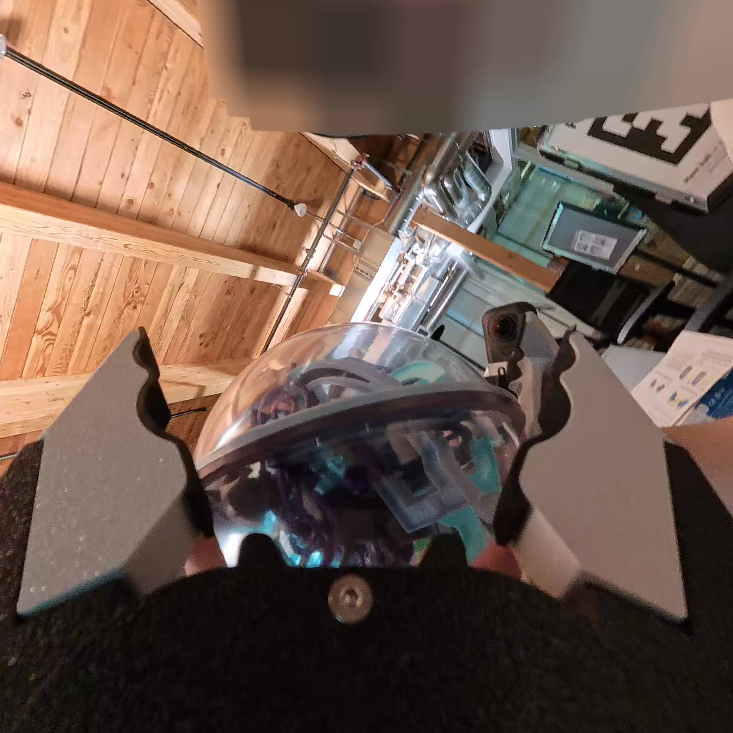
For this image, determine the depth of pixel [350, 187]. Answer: Pixel [350, 187] sits about 401.6 centimetres away.
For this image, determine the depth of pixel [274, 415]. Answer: Pixel [274, 415] sits about 12.8 centimetres away.
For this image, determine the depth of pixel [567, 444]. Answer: Pixel [567, 444] sits about 8.1 centimetres away.
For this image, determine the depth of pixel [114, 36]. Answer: Pixel [114, 36] sits about 171.5 centimetres away.
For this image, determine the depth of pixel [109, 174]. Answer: Pixel [109, 174] sits about 205.3 centimetres away.
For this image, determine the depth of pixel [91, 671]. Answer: Pixel [91, 671] sits about 4.4 centimetres away.
